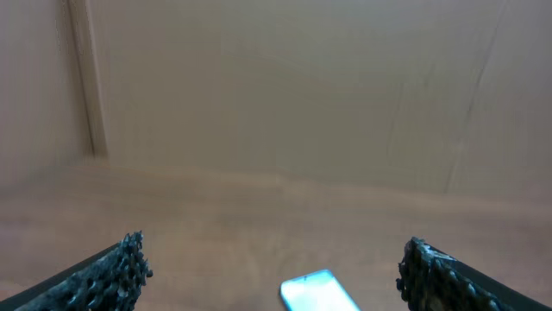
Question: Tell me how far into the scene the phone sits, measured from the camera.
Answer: 0.34 metres

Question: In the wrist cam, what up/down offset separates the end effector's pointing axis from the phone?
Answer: 0.23 metres down

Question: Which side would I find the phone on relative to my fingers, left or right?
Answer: right

